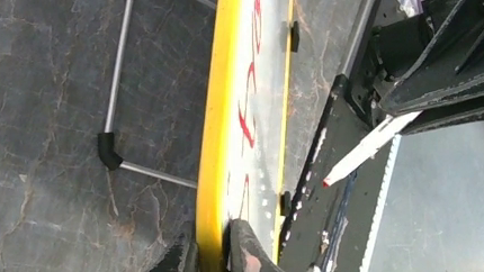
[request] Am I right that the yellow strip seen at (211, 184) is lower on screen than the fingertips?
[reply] No
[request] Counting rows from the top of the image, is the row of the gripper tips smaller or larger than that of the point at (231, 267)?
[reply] Smaller
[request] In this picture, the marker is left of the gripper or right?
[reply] right
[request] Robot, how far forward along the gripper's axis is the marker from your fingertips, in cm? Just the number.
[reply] 10.2
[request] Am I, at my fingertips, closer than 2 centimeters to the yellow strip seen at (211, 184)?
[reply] No
